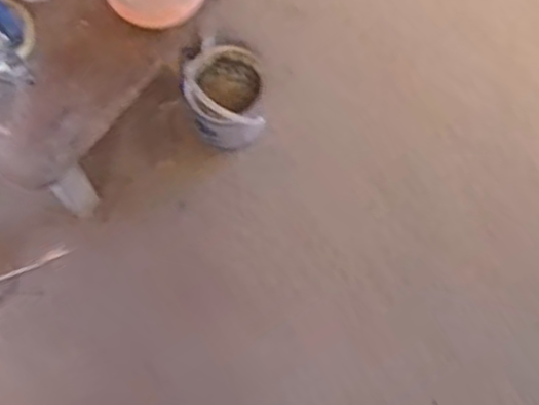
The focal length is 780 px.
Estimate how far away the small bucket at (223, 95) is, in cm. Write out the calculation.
Opposite edges: (223, 43), (223, 150)
Real size ≈ 21.1 cm
Size in the image = 150 - 43 = 107 px
Depth = focal length × real size / size in the image = 780 × 21.1 / 107 = 153.8 cm
